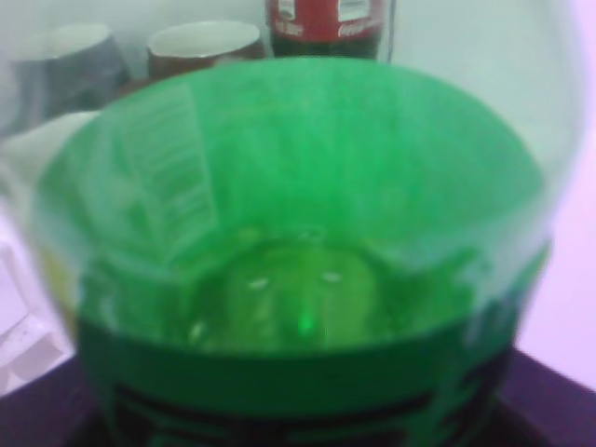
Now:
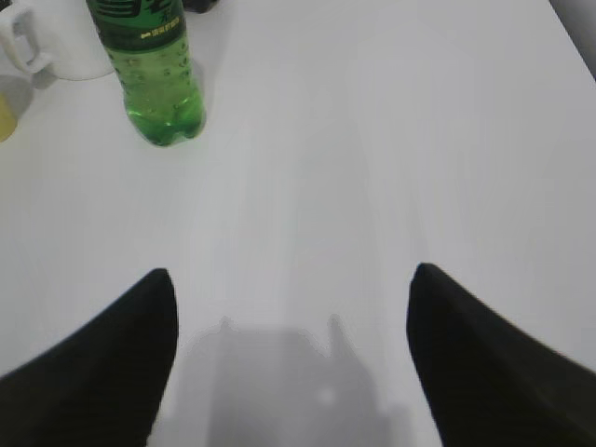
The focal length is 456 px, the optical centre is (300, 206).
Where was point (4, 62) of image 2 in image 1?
out of view
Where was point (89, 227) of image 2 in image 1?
out of view
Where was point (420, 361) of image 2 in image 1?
on the gripper
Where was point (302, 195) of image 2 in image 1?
out of view
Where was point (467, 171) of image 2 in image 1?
out of view
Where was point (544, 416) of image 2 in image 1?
on the gripper
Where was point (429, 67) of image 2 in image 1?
out of view
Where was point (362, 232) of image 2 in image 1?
out of view
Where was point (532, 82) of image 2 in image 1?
out of view
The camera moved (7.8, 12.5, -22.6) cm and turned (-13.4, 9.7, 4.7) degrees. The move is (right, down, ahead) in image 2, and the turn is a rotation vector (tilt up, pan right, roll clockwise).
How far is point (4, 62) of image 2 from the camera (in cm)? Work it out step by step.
Match in image 1: out of view, so can't triangulate
Depth by eye: about 38.0 cm
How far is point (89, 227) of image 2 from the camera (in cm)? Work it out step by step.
Match in image 1: out of view, so can't triangulate
Depth by eye: about 29.1 cm
